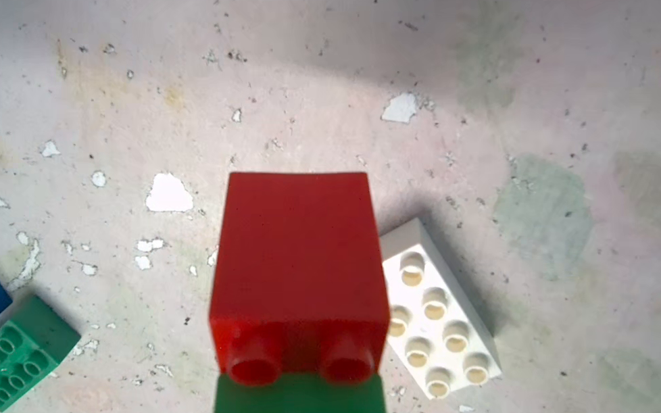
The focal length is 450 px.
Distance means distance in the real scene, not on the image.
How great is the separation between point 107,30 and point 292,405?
14.8cm

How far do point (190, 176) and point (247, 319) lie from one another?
12.3 centimetres

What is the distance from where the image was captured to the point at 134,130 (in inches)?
7.04

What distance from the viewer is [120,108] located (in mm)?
176

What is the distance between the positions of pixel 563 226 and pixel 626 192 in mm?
22

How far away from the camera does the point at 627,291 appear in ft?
0.604

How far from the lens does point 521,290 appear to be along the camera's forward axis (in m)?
0.189

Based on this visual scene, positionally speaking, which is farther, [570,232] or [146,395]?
[146,395]

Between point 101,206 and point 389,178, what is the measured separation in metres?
0.127

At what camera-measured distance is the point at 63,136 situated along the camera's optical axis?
0.603 feet

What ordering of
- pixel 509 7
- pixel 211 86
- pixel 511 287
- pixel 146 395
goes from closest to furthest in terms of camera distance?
pixel 509 7, pixel 211 86, pixel 511 287, pixel 146 395

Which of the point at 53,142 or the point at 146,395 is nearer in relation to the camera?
the point at 53,142

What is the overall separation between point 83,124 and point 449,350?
0.168 m

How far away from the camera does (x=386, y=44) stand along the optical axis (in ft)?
0.511

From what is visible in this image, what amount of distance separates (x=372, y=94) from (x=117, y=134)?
0.341 ft

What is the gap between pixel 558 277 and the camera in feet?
0.606

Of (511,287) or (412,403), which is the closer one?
(511,287)

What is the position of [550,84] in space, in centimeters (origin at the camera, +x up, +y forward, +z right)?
(3.7, 15.6, 7.1)

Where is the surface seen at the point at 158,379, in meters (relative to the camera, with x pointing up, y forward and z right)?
(-0.086, 0.237, -0.093)

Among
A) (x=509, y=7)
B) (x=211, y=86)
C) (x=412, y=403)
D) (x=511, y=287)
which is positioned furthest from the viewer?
(x=412, y=403)

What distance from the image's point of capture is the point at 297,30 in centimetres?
15.7

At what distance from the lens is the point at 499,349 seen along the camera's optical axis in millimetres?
203

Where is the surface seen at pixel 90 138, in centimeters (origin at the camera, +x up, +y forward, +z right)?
(2.6, 18.3, -10.1)
